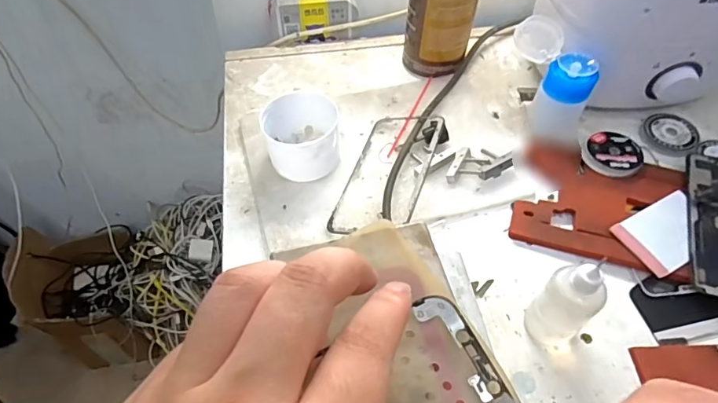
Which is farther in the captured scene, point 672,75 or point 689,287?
point 672,75

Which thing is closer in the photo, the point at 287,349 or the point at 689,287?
the point at 287,349

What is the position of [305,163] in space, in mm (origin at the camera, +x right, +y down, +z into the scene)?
(-45, -31, 406)

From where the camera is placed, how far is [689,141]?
1.505 ft

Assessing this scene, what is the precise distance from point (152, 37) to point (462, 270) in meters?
0.66

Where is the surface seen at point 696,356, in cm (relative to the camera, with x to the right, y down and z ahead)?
(22.7, 10.5, 33.8)

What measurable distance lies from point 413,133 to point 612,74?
17.6 centimetres

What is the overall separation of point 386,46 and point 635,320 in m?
0.36

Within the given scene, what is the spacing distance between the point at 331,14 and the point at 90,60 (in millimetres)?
431

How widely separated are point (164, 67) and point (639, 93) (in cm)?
65.3

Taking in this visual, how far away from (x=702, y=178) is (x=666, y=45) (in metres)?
0.11

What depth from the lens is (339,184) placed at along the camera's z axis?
16.61 inches

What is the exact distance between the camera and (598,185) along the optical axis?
1.388 feet

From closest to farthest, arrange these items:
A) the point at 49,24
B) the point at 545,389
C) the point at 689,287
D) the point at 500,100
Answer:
the point at 545,389
the point at 689,287
the point at 500,100
the point at 49,24

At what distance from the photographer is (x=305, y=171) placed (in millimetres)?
414

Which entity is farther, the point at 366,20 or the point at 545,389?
the point at 366,20

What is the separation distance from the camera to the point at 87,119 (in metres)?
0.84

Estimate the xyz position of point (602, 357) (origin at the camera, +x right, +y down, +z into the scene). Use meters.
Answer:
(0.170, 0.110, 0.348)

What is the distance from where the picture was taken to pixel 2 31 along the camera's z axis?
2.176 ft

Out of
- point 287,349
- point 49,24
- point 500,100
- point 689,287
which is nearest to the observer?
point 287,349

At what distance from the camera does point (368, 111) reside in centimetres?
47.4

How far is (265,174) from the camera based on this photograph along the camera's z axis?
42.7 cm

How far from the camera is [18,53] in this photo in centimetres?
69.4
